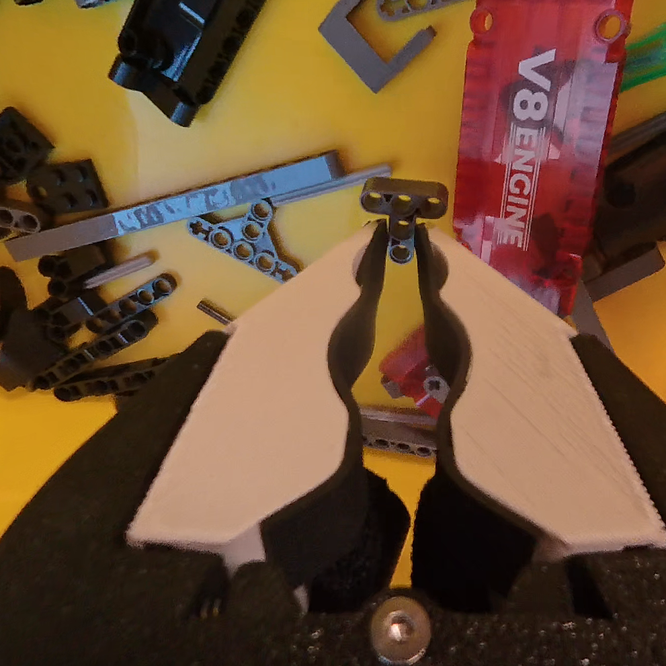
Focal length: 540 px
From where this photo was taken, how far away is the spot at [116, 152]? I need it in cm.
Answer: 17.9 cm
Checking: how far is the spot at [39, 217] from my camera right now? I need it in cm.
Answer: 18.9 cm
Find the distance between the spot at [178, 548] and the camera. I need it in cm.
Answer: 6.9 cm
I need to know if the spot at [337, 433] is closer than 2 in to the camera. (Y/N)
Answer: N
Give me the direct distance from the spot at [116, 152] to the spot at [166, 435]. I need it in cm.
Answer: 12.8 cm
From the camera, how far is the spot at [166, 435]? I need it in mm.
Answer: 83 mm
